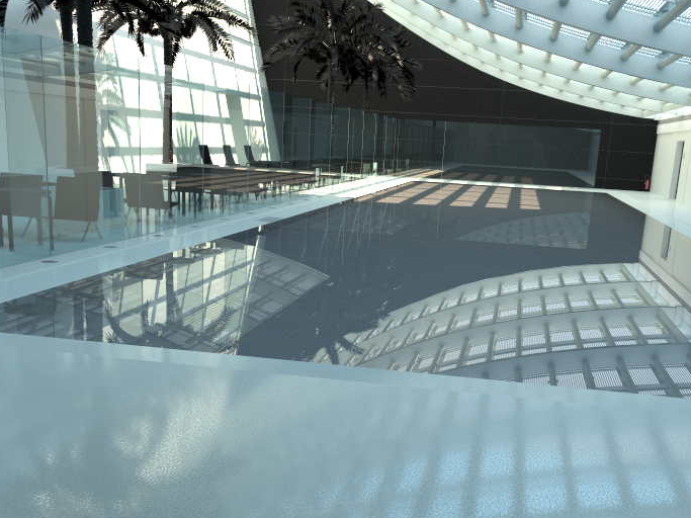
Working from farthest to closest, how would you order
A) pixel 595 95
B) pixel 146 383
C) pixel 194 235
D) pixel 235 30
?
1. pixel 235 30
2. pixel 595 95
3. pixel 194 235
4. pixel 146 383

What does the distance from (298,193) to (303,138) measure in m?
1.46

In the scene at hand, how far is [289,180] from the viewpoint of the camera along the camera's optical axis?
23.3 m

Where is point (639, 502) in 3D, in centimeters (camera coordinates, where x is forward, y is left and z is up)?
(426, -147, -121)

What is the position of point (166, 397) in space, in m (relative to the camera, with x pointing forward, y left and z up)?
(5.66, 1.16, -0.89)

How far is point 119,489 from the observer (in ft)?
13.5

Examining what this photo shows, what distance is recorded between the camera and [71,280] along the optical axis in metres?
10.1

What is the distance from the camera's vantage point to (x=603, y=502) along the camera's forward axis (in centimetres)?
424

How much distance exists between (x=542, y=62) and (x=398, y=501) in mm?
28003

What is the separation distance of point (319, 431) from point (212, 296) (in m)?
4.65

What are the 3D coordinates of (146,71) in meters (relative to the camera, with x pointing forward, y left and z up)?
(14.25, 3.06, 2.83)

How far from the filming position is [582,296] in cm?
1083

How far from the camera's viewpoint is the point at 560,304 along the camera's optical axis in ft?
33.6

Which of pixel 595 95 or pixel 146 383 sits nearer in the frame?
pixel 146 383

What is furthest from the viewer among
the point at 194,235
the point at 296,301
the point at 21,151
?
the point at 194,235

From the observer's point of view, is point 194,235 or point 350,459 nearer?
point 350,459

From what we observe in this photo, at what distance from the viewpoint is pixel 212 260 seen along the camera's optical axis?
1230cm

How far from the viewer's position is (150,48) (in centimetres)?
3138

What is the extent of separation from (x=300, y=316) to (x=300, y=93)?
37153 mm

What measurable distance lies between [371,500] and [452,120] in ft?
133

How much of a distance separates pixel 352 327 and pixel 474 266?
512cm

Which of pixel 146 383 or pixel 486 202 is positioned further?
pixel 486 202

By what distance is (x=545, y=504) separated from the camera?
13.7ft
